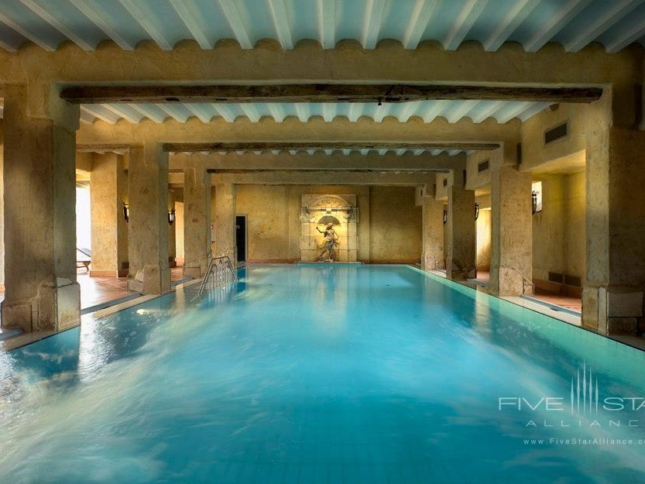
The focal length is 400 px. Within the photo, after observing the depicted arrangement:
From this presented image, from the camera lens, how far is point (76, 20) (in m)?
4.91

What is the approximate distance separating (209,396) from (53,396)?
1.42 m

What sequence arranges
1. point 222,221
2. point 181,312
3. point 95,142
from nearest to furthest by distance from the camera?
point 181,312 → point 95,142 → point 222,221

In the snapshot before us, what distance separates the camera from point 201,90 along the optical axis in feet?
19.3

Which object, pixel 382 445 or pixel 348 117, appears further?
pixel 348 117

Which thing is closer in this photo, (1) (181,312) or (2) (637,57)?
(2) (637,57)

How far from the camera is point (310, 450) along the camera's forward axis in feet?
9.25

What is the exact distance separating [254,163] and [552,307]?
8519 mm

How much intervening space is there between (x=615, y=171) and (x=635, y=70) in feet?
4.56

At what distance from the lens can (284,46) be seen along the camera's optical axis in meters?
5.39

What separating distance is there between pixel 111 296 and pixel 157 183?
278 cm

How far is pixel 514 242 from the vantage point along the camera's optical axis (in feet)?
29.8

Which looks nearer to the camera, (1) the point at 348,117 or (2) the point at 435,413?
(2) the point at 435,413

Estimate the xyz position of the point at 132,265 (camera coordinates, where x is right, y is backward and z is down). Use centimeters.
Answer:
(-463, -993, 56)

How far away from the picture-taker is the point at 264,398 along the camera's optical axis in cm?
372

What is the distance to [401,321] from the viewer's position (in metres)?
6.94

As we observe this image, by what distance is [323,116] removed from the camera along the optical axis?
851cm

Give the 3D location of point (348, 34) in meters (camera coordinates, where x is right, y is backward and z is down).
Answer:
(0.34, -5.28, -2.72)

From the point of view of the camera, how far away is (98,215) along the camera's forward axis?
13566 mm

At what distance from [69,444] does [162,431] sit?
0.61 m

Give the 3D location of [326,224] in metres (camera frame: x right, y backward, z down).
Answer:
(0.21, -20.71, -0.92)

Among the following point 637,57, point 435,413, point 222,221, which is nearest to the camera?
point 435,413

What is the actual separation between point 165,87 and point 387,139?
14.8ft
